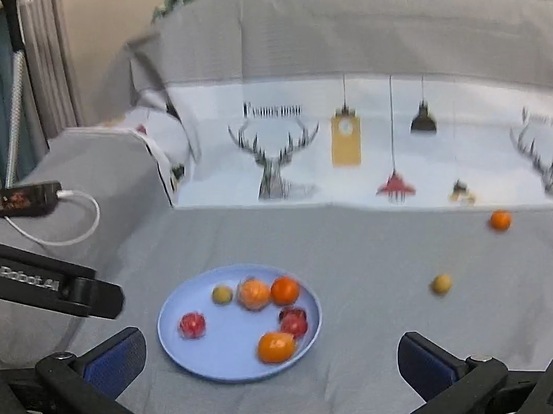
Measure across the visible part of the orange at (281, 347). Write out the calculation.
Physical size ≈ 4.1 cm
Edges: (258, 347), (295, 347)
Size in pixels = 295 - 258 = 37 px
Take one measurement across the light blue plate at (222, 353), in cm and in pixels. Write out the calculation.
Physical size ≈ 19.9 cm
Edges: (158, 323), (321, 323)
Size in pixels = 321 - 158 = 163 px
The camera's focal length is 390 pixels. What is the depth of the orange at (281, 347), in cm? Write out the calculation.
Depth = focal length * physical size / size in pixels = 390 * 4.1 / 37 = 43.2 cm
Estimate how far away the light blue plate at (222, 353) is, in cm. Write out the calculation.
Depth = focal length * physical size / size in pixels = 390 * 19.9 / 163 = 47.6 cm
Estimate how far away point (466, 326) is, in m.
0.44
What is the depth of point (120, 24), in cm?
95.4
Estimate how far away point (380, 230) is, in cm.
64.4
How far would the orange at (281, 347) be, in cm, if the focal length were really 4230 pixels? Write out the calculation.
Depth = focal length * physical size / size in pixels = 4230 * 4.1 / 37 = 468.7 cm
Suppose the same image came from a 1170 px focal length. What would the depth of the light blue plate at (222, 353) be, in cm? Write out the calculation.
Depth = focal length * physical size / size in pixels = 1170 * 19.9 / 163 = 142.8 cm
